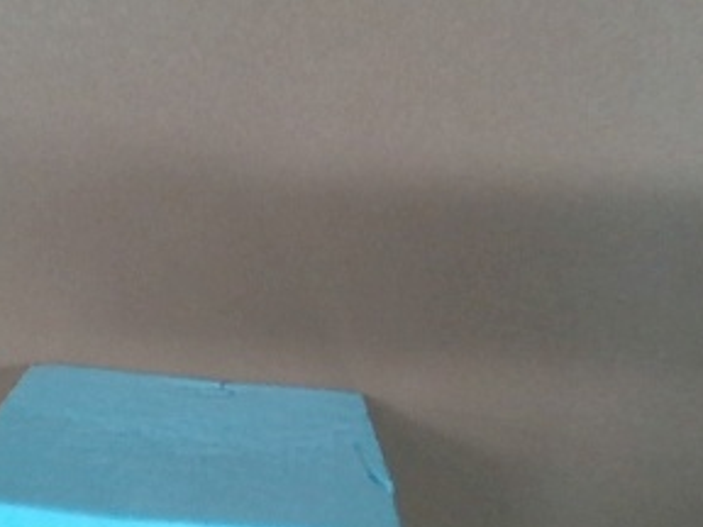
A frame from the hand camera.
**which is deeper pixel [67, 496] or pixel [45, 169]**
Pixel [45, 169] is more distant.

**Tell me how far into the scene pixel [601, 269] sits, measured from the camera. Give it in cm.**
Somewhere near 17.6 cm.

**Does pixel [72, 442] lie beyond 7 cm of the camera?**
yep

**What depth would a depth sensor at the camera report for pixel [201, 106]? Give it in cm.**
16.3 cm, roughly.

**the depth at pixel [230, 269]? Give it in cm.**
Approximately 16.9 cm.

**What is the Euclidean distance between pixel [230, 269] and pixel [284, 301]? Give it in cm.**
Somewhere around 1.1 cm.

